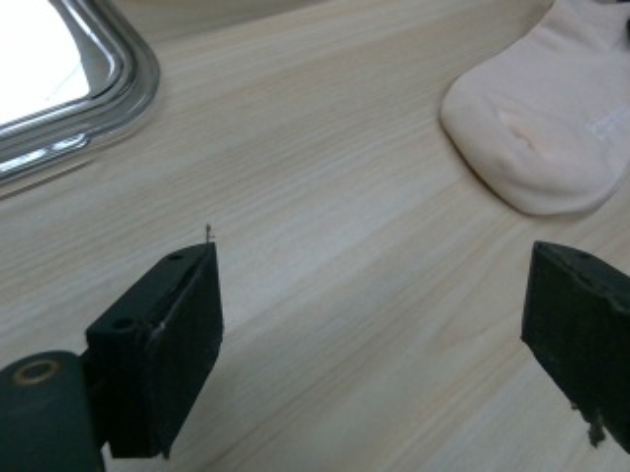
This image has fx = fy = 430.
<question>How far away from the viewer does the sock at (567, 118) sit?</question>
<answer>It's roughly 20.5 centimeters from the lens.</answer>
<question>Please report the distance between the lens and point (402, 87).</question>
<answer>Close to 19.2 centimeters.</answer>
<question>how far away is point (359, 235) from the camera in this shot</question>
<answer>14.8 centimeters from the camera.</answer>
<question>the camera and point (52, 233) less than 20 centimeters apart? Reply YES or NO.</question>
<answer>YES.</answer>
<question>Camera-to-point (394, 274) range?</question>
<answer>That's 14.3 centimeters.</answer>
<question>How far are the sock at (567, 118) and point (359, 235) from each other?</question>
<answer>It comes to 13.8 centimeters.</answer>
<question>What is the depth value of point (491, 317)?</question>
<answer>Roughly 14.2 centimeters.</answer>
